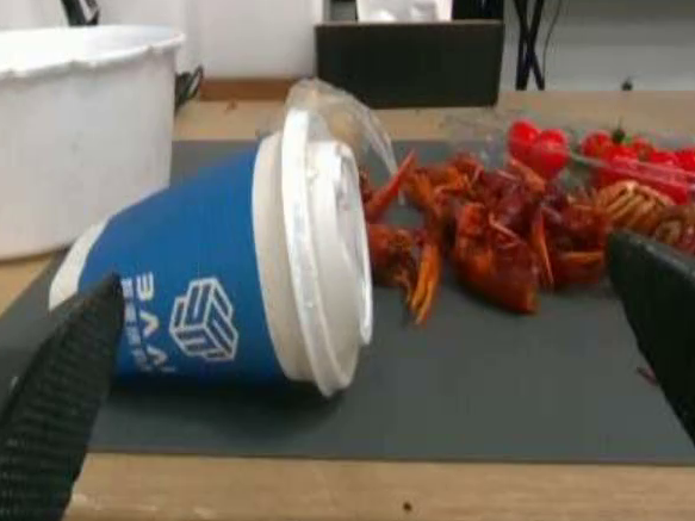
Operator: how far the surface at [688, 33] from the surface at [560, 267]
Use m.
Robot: 2.885 meters
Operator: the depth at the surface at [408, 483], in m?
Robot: 0.207 meters
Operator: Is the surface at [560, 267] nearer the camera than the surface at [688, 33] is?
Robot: yes
